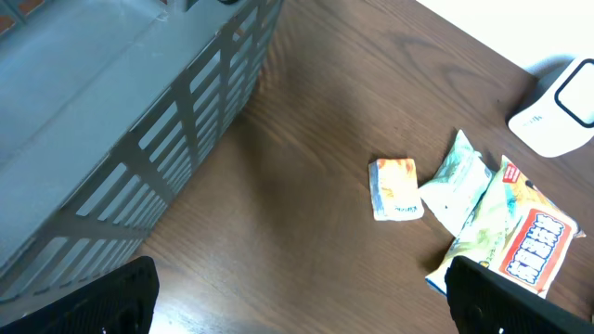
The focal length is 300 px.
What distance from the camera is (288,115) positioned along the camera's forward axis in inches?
15.33

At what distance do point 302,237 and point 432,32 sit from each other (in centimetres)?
39.6

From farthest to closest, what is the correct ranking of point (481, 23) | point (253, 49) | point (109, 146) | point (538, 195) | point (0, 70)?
point (481, 23), point (538, 195), point (0, 70), point (253, 49), point (109, 146)

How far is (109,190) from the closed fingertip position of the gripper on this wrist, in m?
0.086

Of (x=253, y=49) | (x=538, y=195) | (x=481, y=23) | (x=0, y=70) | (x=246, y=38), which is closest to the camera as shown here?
(x=246, y=38)

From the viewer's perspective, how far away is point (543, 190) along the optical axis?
0.446m

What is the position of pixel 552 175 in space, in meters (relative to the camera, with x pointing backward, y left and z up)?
(-0.459, -0.390, -0.012)

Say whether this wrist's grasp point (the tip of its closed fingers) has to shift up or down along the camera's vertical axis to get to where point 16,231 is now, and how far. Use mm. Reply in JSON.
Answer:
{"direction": "up", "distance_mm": 18}

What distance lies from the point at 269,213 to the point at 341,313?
13.7cm

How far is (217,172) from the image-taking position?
35.0 centimetres

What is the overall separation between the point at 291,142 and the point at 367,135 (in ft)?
0.342

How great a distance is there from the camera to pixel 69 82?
0.319 meters

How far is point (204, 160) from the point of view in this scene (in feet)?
1.148

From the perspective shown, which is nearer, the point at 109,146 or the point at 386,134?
the point at 109,146

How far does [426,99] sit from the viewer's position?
0.446m

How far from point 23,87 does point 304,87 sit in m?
0.309

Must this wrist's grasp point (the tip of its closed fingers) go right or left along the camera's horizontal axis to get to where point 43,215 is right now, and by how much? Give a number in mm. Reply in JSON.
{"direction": "left", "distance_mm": 66}

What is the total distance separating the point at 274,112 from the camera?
38.6 centimetres

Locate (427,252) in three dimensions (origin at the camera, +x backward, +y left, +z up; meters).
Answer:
(-0.378, -0.162, -0.107)

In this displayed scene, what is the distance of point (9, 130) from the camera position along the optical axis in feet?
0.968

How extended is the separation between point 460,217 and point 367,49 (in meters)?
0.269

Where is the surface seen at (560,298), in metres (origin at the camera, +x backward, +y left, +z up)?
(-0.401, -0.350, -0.175)

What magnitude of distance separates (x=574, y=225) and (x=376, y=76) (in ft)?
1.034

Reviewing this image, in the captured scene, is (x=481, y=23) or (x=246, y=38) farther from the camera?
(x=481, y=23)

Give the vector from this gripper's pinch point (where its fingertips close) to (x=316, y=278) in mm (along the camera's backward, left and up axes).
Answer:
(-246, -21, -92)

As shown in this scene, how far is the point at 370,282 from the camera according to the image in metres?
0.353
